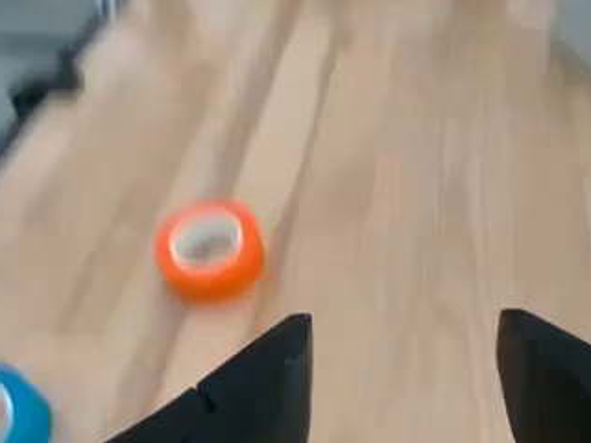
(1) If you use the orange tape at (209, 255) as a reference, is the blue tape roll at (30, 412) on the left or the right in the photo?
Solution: left
(2) To get to the orange tape, does the blue tape roll need to travel up or down in the frame?
Solution: up
